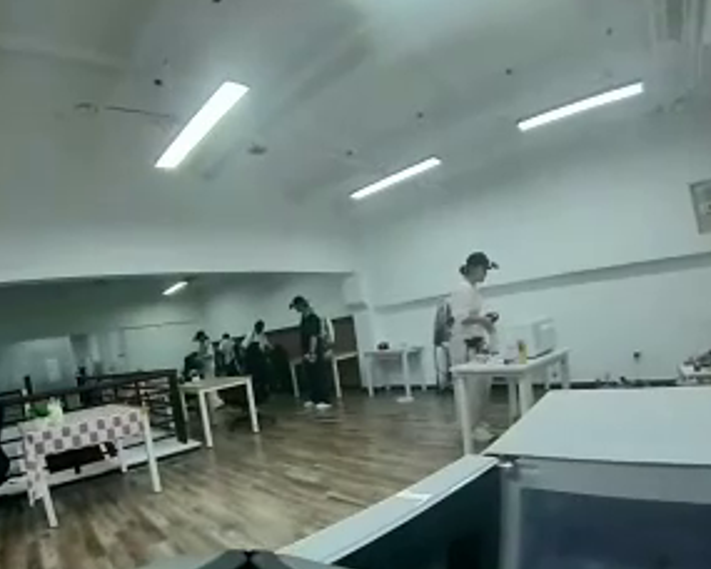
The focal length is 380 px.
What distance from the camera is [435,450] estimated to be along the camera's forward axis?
10.489ft

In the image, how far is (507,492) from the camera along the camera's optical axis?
0.960 feet

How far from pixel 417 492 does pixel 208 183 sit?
494.3 cm

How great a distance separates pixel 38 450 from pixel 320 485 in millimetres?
2144

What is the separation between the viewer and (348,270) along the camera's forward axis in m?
6.156

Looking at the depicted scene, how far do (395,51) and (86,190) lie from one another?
10.915ft

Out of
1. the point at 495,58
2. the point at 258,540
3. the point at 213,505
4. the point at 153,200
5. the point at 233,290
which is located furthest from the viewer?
the point at 233,290

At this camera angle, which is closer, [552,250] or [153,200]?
[153,200]

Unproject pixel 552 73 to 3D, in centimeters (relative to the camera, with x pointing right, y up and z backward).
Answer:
(201.3, 212.9, -365.9)

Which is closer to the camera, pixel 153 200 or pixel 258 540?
pixel 258 540

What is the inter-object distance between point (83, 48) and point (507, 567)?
3.741 metres

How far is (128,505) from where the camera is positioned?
223.1 cm

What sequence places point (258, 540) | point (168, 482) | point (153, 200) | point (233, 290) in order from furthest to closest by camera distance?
point (233, 290), point (153, 200), point (168, 482), point (258, 540)

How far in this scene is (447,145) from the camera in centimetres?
490.6

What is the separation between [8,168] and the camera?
2.828 m

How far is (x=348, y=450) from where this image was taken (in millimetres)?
3422

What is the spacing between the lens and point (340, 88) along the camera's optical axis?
3678mm

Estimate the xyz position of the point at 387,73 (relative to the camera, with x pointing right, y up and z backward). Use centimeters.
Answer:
(36.5, 199.1, -357.2)

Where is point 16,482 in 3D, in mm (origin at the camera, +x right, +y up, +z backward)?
(-3165, -1779, -2292)

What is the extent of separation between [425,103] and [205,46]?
7.608ft

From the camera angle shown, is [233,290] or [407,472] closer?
[407,472]

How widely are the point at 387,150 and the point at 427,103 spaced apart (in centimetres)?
89.7

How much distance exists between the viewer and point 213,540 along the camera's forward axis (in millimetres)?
1769
